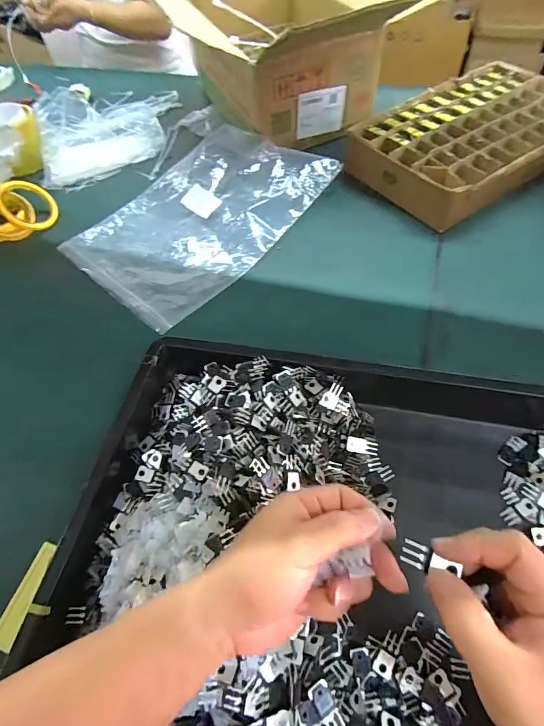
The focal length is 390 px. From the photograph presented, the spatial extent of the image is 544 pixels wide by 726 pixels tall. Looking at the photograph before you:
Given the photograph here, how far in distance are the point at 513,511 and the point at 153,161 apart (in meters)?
0.888

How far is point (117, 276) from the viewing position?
63.7 centimetres

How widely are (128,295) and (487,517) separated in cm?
55.6

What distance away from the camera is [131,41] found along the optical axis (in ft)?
3.951

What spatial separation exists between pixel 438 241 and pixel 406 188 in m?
0.104

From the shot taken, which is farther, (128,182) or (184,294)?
(128,182)

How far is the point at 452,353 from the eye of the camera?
51.7cm

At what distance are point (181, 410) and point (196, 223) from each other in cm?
38.7

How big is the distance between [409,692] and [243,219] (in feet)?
2.125

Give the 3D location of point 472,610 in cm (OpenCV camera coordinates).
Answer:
(11.0, 13.6, 21.4)

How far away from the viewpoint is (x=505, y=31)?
196.9 cm

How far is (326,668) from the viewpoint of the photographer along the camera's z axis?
1.053ft

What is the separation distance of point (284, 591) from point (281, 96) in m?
0.781

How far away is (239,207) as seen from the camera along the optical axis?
68.1cm

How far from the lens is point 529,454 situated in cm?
42.5

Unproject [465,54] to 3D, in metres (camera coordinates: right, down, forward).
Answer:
(1.015, -1.623, 2.043)

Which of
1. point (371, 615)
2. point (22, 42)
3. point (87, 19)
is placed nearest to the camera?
point (371, 615)

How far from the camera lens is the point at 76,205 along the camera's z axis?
2.561 ft

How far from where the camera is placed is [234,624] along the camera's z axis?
0.232 metres

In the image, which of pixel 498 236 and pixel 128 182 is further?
pixel 128 182

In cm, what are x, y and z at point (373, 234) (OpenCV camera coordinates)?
(16.7, -21.2, 64.4)

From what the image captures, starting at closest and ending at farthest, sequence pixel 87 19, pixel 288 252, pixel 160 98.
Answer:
pixel 288 252 < pixel 160 98 < pixel 87 19

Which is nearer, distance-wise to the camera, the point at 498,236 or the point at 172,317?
the point at 172,317
